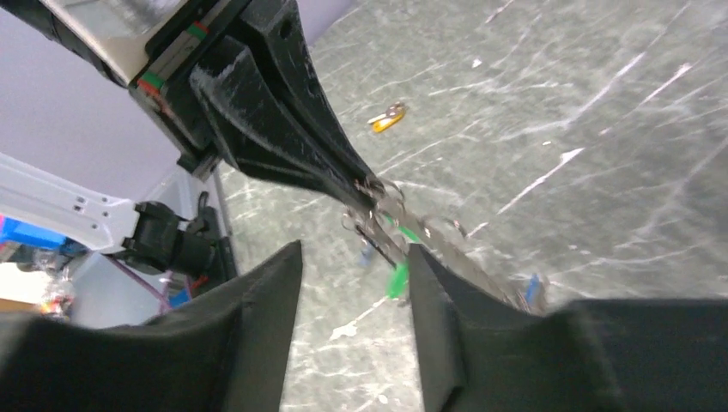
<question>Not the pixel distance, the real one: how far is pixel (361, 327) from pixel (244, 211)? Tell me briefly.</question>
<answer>roughly 302 mm</answer>
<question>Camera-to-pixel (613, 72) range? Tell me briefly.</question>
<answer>Roughly 366 mm.</answer>
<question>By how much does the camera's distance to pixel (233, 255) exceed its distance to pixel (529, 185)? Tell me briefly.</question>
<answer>Something like 204 mm.</answer>
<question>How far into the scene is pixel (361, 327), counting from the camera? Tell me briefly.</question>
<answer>It's about 404 mm away.</answer>
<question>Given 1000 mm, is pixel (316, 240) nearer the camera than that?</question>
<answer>Yes.</answer>
